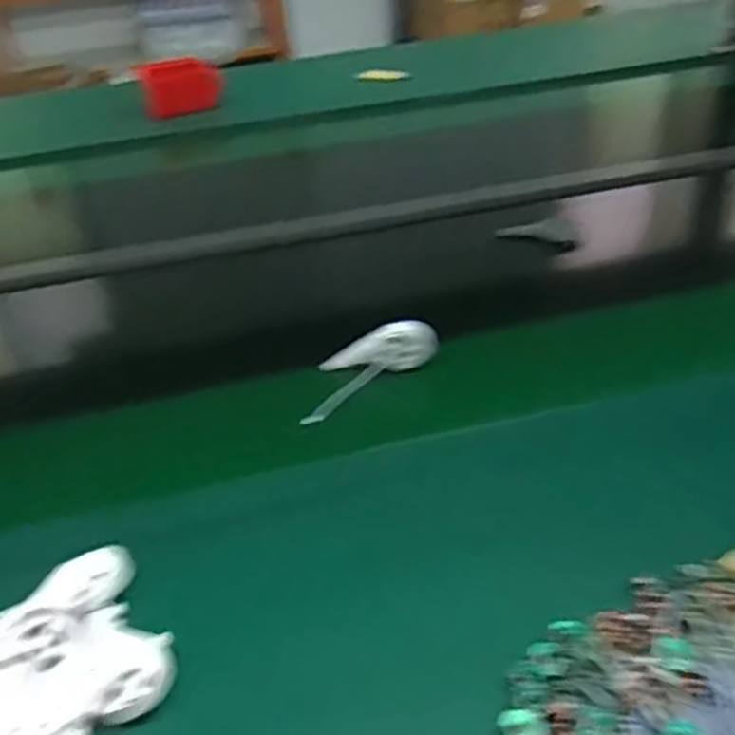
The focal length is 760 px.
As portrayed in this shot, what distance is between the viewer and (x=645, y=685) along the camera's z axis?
0.395m

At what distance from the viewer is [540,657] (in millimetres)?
432

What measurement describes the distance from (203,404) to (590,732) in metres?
0.463

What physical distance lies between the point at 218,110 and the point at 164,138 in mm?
117

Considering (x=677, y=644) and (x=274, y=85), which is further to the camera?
(x=274, y=85)

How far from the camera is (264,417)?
72.2 centimetres

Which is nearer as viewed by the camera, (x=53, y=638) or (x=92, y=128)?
(x=53, y=638)

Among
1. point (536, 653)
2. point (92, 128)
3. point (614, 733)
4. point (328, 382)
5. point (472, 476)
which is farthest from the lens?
point (92, 128)

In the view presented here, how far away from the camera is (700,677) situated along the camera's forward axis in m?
0.390

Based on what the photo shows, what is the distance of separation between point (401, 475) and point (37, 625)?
0.926ft

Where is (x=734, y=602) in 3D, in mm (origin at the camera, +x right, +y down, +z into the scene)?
(201, 129, 414)

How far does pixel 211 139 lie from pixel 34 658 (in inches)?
45.15

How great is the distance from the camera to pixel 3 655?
44.7 cm

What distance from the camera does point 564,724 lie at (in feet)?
1.317

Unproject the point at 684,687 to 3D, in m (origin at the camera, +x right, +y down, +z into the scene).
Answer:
(0.164, 0.166, 0.392)

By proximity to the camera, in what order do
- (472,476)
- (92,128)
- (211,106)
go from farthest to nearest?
(92,128) → (211,106) → (472,476)

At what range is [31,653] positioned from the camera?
45.5 cm

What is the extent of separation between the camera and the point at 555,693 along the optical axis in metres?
0.417

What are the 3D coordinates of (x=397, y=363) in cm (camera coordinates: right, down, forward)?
(2.7, -0.4, 68.0)

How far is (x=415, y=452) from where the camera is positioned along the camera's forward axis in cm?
61.6

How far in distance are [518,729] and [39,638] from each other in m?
0.287

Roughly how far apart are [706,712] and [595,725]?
0.181 feet

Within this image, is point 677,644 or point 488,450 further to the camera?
point 488,450
